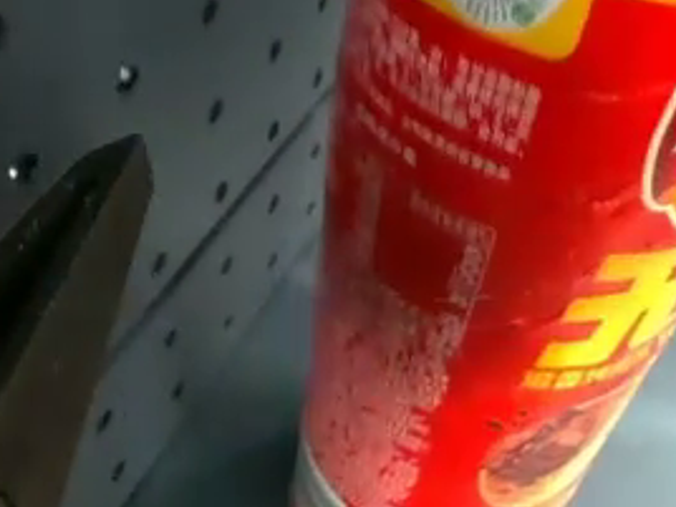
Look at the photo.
In this picture, how far from the camera is the surface at 594,344?
A) 17.2 centimeters
B) 26.5 centimeters
C) 11.2 centimeters
D) 7.3 centimeters
C) 11.2 centimeters
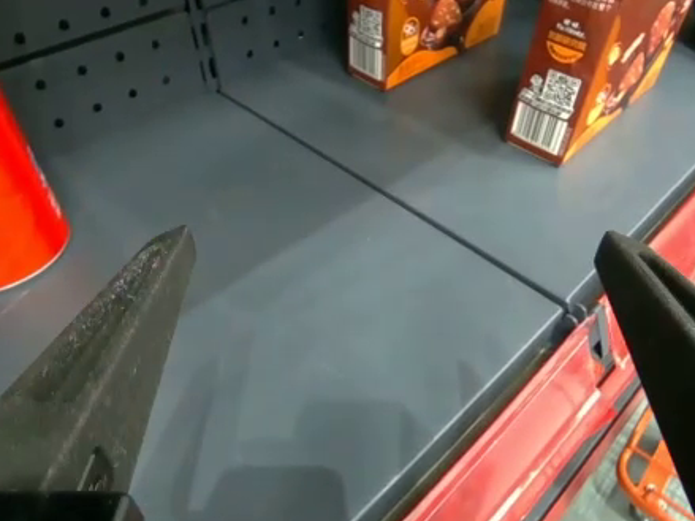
In this picture, how far from the camera is the surface at 431,311?
A) 37.0 centimeters
B) 57.4 centimeters
C) 23.8 centimeters
D) 15.4 centimeters
C) 23.8 centimeters
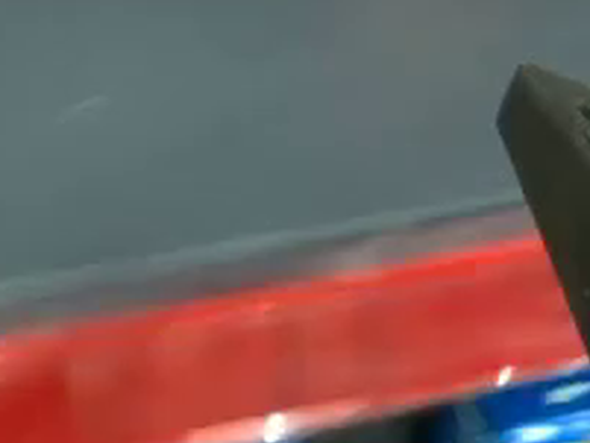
In this picture, how far from the camera is the surface at 86,1?
A) 26.1 centimeters
B) 5.4 centimeters
C) 11.9 centimeters
D) 57.4 centimeters
A) 26.1 centimeters
